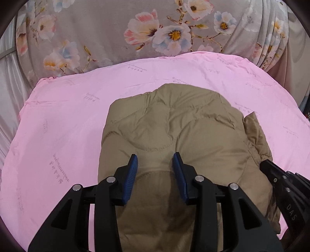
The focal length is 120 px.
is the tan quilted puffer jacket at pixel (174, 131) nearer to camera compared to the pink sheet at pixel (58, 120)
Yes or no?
yes
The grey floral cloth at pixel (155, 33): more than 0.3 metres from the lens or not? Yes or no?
yes
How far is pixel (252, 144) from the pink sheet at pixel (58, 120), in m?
0.516 metres
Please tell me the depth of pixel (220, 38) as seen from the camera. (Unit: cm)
48.1 centimetres
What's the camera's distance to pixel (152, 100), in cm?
19.2 centimetres
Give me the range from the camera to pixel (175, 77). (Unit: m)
0.425 metres
